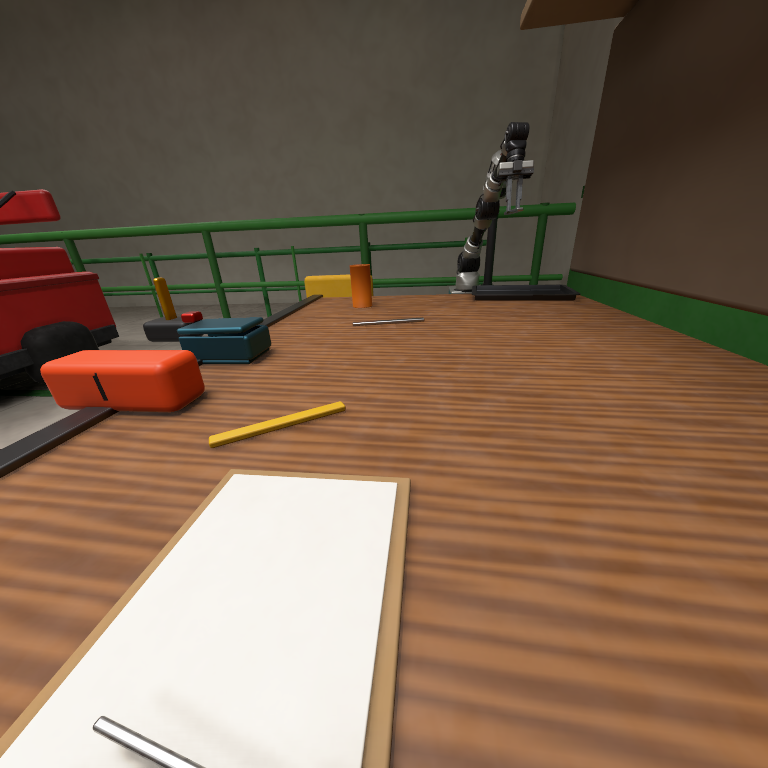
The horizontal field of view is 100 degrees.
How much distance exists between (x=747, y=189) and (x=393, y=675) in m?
1.131

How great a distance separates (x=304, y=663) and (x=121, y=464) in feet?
1.330

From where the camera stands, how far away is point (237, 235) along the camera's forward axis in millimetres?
6408

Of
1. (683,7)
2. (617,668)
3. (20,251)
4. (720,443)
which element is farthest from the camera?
(20,251)

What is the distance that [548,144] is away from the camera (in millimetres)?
5203

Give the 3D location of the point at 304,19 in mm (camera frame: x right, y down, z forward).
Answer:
(-1236, -5667, 4942)

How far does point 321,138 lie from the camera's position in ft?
18.226

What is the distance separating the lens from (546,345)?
0.847 m

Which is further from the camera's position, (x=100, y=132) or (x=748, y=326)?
(x=100, y=132)

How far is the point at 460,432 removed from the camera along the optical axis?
49.0 cm

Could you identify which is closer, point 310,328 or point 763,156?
point 763,156

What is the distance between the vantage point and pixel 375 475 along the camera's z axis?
409 mm

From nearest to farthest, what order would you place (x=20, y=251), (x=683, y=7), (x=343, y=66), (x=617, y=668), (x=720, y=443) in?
1. (x=617, y=668)
2. (x=720, y=443)
3. (x=683, y=7)
4. (x=20, y=251)
5. (x=343, y=66)

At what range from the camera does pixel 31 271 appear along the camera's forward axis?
2.856 metres

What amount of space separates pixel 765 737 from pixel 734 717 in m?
0.013

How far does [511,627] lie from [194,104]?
8.133 m

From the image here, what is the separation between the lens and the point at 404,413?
1.808ft

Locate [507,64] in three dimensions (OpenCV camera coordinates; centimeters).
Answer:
(189.1, -489.2, 486.7)

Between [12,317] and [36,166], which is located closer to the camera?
[12,317]

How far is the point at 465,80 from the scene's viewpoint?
500.4 centimetres

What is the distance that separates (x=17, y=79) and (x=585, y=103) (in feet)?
31.323

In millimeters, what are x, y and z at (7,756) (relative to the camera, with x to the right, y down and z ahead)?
(-219, 216, 185)

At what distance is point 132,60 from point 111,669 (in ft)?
28.745
